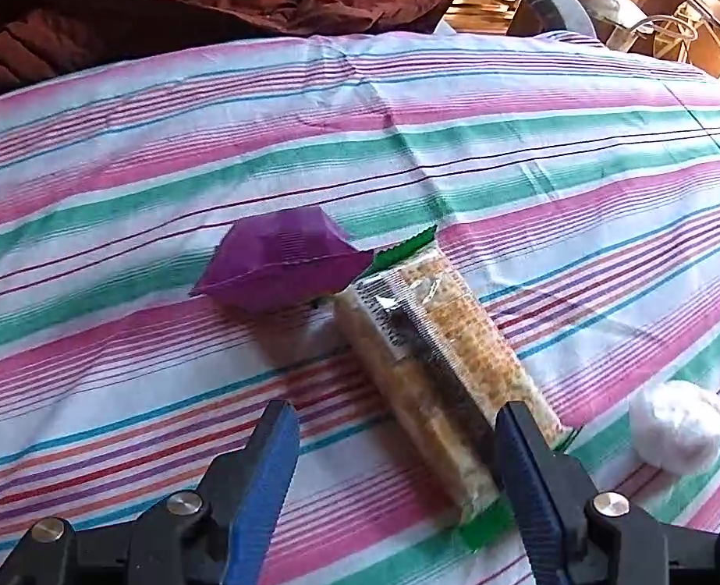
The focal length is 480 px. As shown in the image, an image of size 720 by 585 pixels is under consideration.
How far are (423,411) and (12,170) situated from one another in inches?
8.96

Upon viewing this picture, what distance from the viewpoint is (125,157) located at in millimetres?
209

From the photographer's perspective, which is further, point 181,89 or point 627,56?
point 627,56

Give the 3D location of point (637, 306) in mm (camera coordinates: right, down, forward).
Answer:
(146, 8, 223)

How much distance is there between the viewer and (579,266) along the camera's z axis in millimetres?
227

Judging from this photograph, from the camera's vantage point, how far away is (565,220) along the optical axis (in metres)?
0.245

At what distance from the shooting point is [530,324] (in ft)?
0.670

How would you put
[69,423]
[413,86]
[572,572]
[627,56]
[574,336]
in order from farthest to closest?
1. [627,56]
2. [413,86]
3. [574,336]
4. [69,423]
5. [572,572]

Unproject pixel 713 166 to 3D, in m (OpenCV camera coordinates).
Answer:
(0.301, -0.108, 0.320)

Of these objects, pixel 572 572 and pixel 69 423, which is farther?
pixel 69 423

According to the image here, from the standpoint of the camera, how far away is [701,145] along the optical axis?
0.333 m

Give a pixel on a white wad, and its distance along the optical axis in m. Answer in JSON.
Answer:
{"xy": [679, 426], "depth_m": 0.148}

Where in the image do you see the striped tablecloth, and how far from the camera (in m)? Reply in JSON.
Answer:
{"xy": [55, 285], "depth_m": 0.171}

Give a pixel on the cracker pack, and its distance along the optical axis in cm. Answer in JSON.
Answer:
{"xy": [438, 371], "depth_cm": 16.4}

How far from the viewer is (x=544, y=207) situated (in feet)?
0.807

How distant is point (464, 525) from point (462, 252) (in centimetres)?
12.1

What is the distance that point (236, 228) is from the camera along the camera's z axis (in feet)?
0.536

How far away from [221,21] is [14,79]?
0.171 m

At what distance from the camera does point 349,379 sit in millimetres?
178

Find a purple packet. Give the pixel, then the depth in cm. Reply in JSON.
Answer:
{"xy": [281, 261], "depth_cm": 15.2}

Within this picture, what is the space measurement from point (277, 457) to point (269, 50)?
0.257 meters
